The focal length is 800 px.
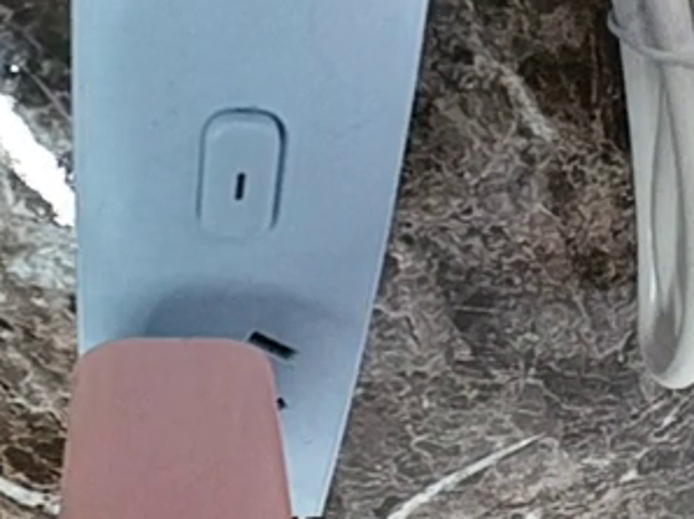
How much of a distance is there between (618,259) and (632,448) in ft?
0.22

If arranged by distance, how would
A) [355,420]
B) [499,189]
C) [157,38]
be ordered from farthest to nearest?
[355,420]
[499,189]
[157,38]

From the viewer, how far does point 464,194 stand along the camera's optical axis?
0.477 ft

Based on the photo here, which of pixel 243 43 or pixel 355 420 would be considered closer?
pixel 243 43

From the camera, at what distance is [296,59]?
3.74 inches

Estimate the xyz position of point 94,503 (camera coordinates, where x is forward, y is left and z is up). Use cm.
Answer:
(8.2, 2.7, -2.8)

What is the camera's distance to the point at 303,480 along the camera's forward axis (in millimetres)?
137

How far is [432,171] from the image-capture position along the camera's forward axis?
141mm

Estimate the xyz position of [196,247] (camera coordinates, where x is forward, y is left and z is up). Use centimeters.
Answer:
(10.6, 2.0, 0.2)

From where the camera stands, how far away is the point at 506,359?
172mm

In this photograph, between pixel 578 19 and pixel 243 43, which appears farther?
pixel 578 19

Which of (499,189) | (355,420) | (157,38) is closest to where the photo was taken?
(157,38)

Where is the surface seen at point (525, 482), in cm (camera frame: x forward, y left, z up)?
(20.0, -4.7, -5.8)

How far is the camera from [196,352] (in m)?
0.10

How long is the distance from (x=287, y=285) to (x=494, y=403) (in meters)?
0.08

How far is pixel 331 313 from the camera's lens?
11.7 cm

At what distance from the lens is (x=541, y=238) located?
0.509 feet

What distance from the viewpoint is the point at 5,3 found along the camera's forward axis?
108 mm

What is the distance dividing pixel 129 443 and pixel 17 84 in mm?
62

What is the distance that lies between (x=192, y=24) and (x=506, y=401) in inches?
4.78

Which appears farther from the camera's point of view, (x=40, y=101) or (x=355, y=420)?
(x=355, y=420)

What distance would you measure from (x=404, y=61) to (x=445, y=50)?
0.03 m
